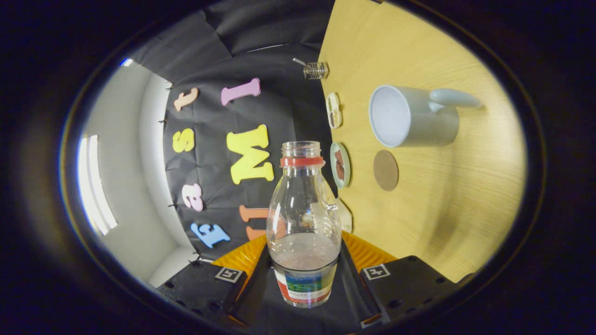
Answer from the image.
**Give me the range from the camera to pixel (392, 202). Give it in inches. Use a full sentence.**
The camera sees pixel (392, 202) at a depth of 11.6 in.

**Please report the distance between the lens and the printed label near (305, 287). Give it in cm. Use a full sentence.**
The printed label near (305, 287) is at a depth of 8.8 cm.

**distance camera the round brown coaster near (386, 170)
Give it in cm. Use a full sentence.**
Along the camera's viewing axis, the round brown coaster near (386, 170) is 30.6 cm out.

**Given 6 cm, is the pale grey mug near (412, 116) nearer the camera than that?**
no

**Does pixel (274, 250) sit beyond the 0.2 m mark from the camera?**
no

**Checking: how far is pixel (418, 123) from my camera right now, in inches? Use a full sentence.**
From where the picture was taken, pixel (418, 123) is about 3.9 in away.

